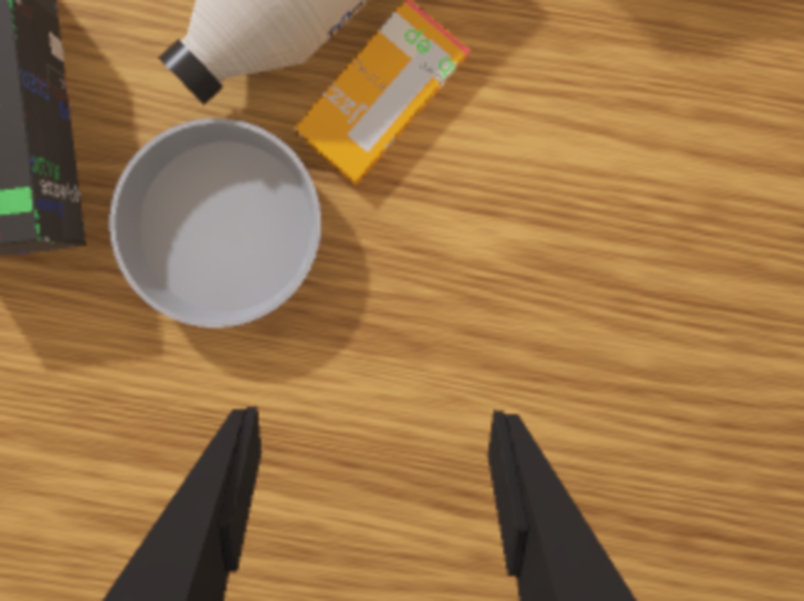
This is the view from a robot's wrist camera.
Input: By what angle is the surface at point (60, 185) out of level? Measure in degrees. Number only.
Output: 90
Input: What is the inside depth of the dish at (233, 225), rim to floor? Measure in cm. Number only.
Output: 2.4
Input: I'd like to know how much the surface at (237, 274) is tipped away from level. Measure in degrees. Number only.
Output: 0
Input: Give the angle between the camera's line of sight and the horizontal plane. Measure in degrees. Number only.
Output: 87
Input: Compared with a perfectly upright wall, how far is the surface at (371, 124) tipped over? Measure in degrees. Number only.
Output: 90
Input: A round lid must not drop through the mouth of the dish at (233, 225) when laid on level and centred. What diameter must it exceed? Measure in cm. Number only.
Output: 9.6
